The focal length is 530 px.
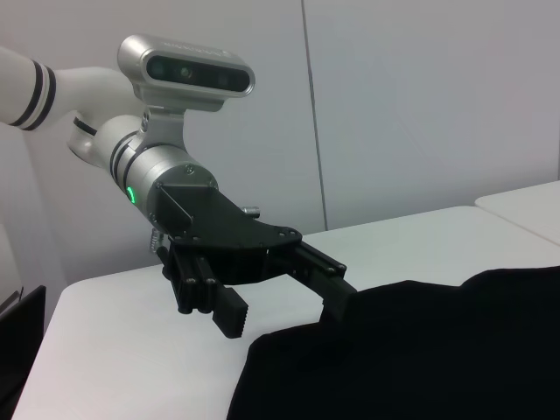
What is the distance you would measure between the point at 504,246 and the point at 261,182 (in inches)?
14.25

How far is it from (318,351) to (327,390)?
50mm

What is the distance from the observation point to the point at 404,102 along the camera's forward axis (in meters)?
0.82

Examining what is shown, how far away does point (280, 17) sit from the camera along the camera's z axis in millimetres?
748

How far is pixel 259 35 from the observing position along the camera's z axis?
75.2 cm

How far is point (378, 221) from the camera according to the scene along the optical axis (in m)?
0.79

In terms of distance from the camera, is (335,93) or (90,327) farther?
(335,93)

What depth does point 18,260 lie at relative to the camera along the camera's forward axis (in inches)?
31.46

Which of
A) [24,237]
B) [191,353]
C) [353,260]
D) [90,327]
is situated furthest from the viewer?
[24,237]

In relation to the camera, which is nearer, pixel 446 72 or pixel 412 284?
pixel 412 284

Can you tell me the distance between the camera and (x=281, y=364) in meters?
0.47

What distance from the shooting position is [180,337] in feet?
1.78

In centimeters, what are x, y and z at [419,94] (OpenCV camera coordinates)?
(20.5, -18.1, 81.5)

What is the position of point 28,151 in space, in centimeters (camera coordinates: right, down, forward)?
(-35.9, -8.4, 74.9)

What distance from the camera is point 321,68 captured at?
2.565 ft

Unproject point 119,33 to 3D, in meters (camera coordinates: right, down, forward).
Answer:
(-0.223, -0.240, 0.719)

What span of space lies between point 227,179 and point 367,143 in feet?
0.74

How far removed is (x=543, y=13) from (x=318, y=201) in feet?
1.43

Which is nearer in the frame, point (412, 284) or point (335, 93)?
point (412, 284)

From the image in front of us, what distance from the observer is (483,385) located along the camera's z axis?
411mm

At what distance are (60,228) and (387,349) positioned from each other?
1.786 feet

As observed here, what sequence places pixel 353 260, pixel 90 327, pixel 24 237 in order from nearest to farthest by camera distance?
pixel 90 327
pixel 353 260
pixel 24 237

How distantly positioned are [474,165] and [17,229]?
0.71 m
